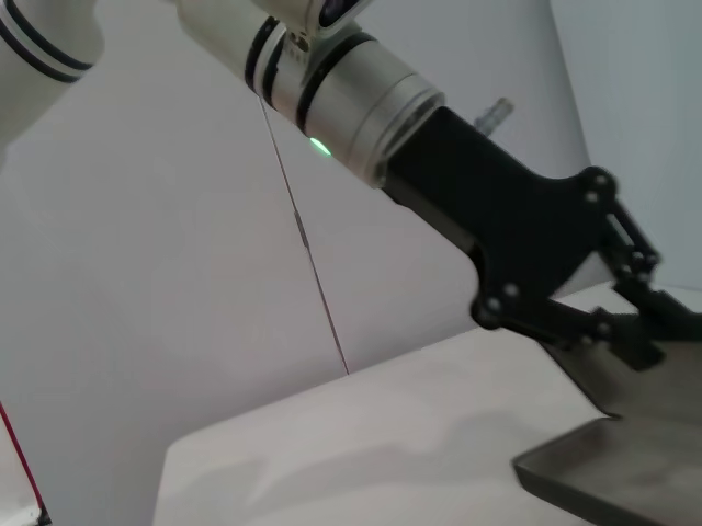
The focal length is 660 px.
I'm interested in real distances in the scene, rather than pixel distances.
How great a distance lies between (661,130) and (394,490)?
1.502 feet

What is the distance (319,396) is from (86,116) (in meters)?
0.40

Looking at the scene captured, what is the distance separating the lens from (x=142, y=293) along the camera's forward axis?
76.2cm

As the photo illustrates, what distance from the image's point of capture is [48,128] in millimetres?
711

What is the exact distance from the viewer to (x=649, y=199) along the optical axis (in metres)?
0.74

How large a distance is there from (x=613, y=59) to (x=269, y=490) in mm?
556

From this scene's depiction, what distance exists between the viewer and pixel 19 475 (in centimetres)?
183.2

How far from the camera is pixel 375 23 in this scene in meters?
0.75

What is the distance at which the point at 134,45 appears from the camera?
2.330 feet

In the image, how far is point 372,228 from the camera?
0.80 m

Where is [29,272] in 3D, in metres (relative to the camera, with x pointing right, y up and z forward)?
(-0.361, -0.008, 0.736)

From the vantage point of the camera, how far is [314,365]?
811mm

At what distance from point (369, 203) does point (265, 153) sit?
0.439 feet

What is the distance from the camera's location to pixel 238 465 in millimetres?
627

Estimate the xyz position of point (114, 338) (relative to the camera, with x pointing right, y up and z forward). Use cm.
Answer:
(-27.8, -8.4, 76.2)

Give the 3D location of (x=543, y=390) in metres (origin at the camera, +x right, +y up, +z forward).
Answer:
(0.165, -0.112, 0.594)

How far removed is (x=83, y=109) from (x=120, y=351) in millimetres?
271

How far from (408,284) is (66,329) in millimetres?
398
